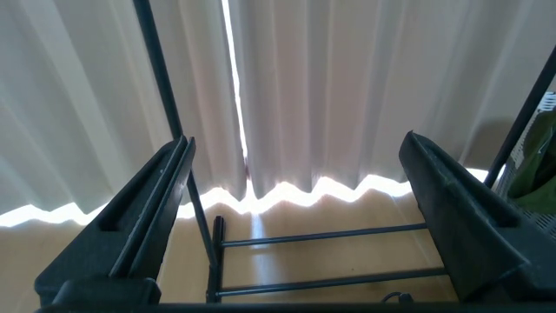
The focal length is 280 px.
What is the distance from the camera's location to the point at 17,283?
841mm

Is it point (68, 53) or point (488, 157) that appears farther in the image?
point (488, 157)

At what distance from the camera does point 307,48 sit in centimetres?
71.8

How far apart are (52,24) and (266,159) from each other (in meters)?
0.661

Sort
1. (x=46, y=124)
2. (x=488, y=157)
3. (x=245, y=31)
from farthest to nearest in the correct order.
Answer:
1. (x=488, y=157)
2. (x=46, y=124)
3. (x=245, y=31)

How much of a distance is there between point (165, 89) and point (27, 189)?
896 mm

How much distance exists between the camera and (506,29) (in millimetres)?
740

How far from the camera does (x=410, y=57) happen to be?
0.777m

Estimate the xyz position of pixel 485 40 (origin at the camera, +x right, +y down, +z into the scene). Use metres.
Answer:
(0.574, -0.324, 0.757)

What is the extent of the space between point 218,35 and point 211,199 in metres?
0.585

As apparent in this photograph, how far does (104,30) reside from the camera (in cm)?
67.8

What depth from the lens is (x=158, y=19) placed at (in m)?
0.666

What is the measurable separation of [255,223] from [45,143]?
0.708m

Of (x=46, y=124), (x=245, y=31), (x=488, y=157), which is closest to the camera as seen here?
(x=245, y=31)

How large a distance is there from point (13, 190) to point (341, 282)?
1.172 m

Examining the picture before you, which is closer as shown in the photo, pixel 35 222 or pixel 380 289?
pixel 380 289

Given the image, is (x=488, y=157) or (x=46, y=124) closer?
(x=46, y=124)

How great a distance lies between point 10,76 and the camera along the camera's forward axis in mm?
729

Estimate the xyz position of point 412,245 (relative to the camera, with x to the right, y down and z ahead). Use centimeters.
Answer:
(42.8, 27.4, 87.3)

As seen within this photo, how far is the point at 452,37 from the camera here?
2.427 ft

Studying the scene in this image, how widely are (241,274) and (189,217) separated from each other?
29.4 cm

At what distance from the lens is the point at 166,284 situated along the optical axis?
80.2 centimetres

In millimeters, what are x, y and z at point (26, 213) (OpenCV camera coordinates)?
(-949, 209, 1052)
